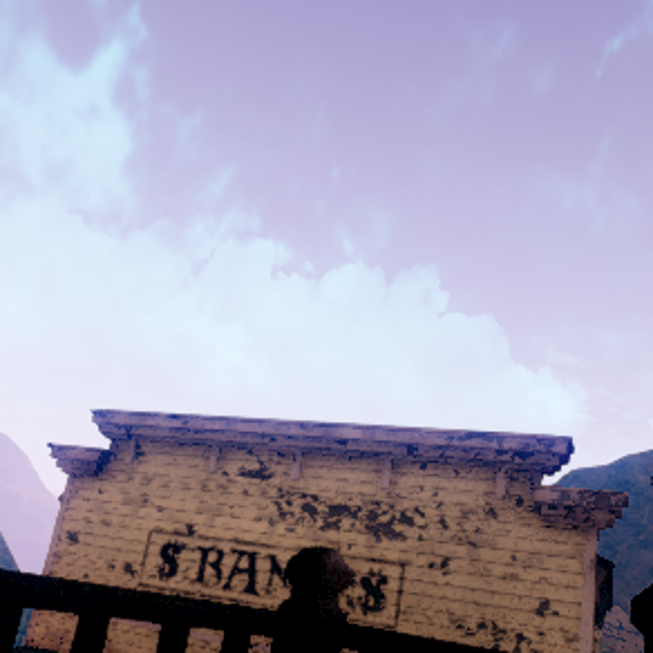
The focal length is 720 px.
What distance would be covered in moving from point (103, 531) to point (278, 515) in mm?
3705

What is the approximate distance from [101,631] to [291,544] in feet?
36.2

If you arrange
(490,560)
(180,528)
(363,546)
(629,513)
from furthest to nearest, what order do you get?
(629,513) > (180,528) > (363,546) > (490,560)

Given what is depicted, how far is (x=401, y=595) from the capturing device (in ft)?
36.3

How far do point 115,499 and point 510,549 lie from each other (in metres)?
7.58

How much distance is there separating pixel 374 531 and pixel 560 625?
3.19 metres

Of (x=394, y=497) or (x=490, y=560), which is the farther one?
(x=394, y=497)

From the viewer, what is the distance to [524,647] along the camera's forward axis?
399 inches

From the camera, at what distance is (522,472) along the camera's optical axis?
11.2 m

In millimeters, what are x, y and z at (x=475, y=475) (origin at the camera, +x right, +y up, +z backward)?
(2418, -2467, -11454)

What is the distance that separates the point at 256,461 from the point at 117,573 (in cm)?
342

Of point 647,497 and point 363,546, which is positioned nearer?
point 363,546

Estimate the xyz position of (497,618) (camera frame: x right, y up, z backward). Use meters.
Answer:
(2.59, -4.45, -10.42)

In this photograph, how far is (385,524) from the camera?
11.6 m

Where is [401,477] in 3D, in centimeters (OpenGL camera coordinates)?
(127, -260, -1187)

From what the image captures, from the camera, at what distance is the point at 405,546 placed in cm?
1135

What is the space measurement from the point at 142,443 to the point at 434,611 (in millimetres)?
6613

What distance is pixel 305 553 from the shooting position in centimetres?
203

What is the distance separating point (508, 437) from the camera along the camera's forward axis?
11.2 metres

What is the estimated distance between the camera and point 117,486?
1380 cm

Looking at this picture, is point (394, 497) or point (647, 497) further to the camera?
point (647, 497)

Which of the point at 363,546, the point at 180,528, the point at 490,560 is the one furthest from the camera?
the point at 180,528

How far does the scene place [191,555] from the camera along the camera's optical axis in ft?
41.4
